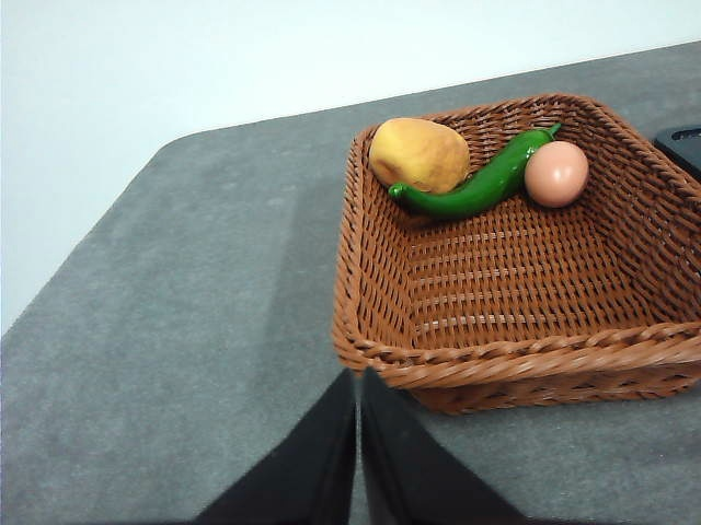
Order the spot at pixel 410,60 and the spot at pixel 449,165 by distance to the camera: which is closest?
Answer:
the spot at pixel 449,165
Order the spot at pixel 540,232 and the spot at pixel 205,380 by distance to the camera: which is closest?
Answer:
the spot at pixel 205,380
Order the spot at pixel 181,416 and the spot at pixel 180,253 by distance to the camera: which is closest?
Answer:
the spot at pixel 181,416
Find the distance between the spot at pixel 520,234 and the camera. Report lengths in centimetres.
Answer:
35.0 centimeters
